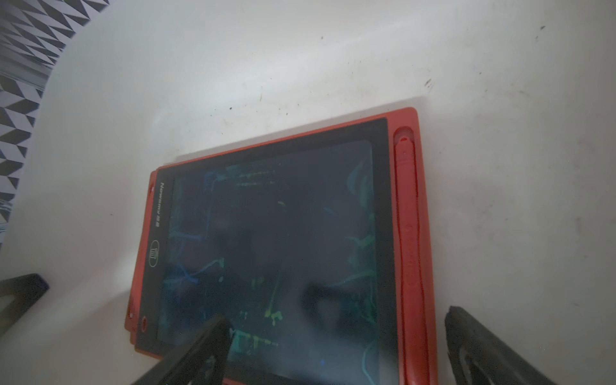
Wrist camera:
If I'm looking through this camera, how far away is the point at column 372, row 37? 13.8 centimeters
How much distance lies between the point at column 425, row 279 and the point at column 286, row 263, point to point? 7.2 centimeters
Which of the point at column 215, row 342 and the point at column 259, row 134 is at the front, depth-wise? the point at column 215, row 342
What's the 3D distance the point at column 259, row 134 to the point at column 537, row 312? 18.1 centimeters
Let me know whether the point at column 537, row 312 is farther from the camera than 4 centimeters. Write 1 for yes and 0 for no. 1
